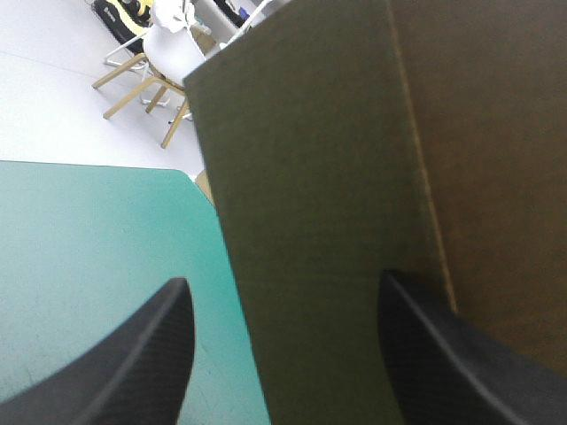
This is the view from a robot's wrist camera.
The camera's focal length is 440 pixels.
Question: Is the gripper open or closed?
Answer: The gripper is open.

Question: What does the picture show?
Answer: A large brown box-like object stands close to the camera on a green surface, with dark gripper fingers in front and a white chair with wooden legs on a pale floor behind.

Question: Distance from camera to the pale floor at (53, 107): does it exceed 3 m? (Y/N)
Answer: N.

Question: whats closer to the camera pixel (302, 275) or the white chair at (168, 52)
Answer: pixel (302, 275)

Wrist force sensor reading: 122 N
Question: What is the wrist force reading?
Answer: The wrist force reading is 122 N.

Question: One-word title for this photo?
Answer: Box

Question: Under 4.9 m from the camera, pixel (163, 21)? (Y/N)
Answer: Y.

